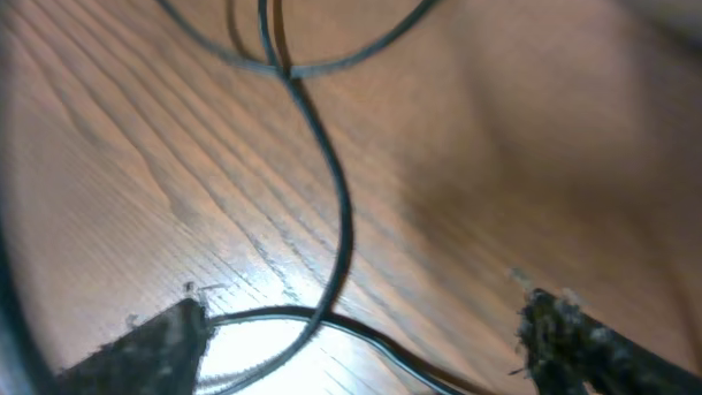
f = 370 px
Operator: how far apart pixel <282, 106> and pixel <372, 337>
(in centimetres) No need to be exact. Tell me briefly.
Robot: The actual distance between pixel <282, 106> and pixel <372, 337> is close to 13 centimetres.
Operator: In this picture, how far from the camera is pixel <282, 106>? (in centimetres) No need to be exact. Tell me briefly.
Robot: Measured from the camera, pixel <282, 106> is 20 centimetres away.
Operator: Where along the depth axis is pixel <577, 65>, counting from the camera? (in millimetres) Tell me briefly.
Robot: Looking through the camera, pixel <577, 65> is about 173 millimetres away.
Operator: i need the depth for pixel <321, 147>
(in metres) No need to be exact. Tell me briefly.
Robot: From the lens, pixel <321, 147> is about 0.19 metres away.
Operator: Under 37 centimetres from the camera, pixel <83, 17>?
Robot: Yes
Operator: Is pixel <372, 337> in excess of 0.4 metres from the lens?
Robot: No
